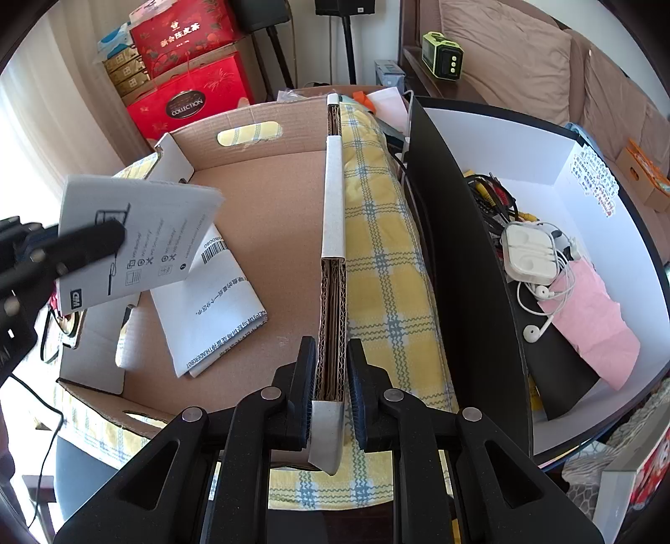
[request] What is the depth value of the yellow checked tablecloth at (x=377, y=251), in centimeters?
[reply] around 17.5 cm
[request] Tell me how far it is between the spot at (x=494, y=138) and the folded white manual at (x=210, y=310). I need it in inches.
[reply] around 14.5 in
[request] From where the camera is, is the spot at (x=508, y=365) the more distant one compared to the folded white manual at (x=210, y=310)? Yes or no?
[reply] no
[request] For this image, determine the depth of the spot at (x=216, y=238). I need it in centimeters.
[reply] around 18.3 cm
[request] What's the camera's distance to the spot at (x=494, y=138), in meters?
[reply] around 0.248 m
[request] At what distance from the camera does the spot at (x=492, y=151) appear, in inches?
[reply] around 10.5 in
